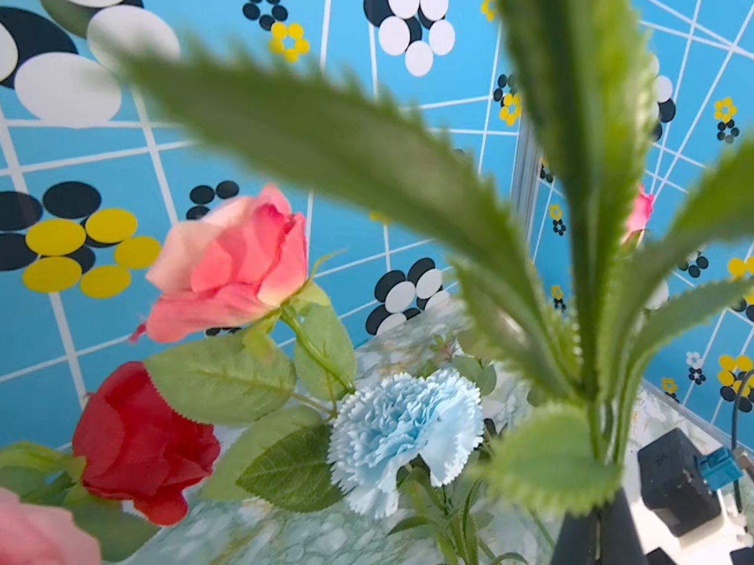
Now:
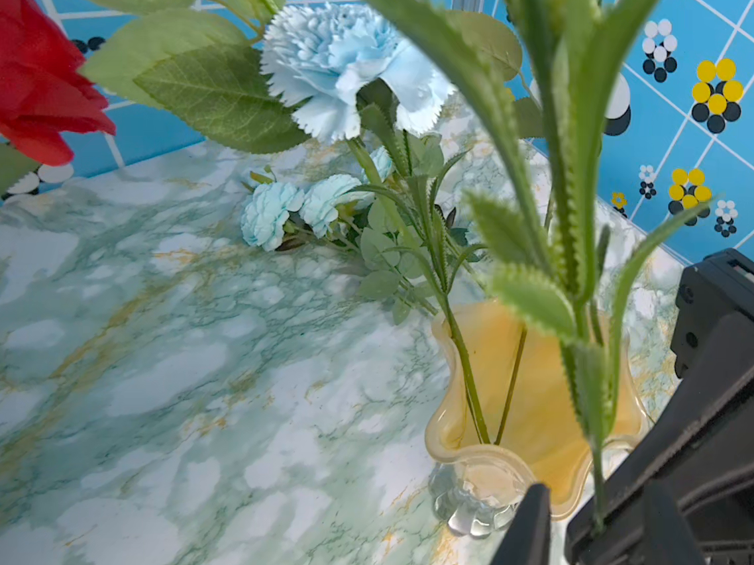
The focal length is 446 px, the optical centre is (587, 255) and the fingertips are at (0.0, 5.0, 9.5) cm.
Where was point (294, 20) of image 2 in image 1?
[356, 411]
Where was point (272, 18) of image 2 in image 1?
[342, 400]
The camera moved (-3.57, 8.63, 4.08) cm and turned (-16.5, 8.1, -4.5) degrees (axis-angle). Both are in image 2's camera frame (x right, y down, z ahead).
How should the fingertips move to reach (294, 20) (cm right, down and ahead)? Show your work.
Match in image 1: (356, 411)
Lens distortion: small, but non-square pixels can throw off triangulation
Estimated depth ≈ 17.7 cm
Right of the camera ≈ -11.8 cm
Down from the camera ≈ -8.7 cm
Offset = (right, down, depth) − fingertips = (-11.8, -8.7, 17.7) − (0.0, 5.0, 9.5) = (-11.8, -13.7, 8.2) cm
Would the fingertips close on that exact spot? no
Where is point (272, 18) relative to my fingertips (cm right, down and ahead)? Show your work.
Match in image 1: (342, 400)
Lens distortion: small, but non-square pixels can throw off triangulation
Estimated depth ≈ 19.5 cm
Right of the camera ≈ -13.9 cm
Down from the camera ≈ -9.7 cm
Offset = (right, down, depth) − fingertips = (-13.9, -9.7, 19.5) − (0.0, 5.0, 9.5) = (-13.9, -14.7, 10.0) cm
Would the fingertips close on that exact spot? no
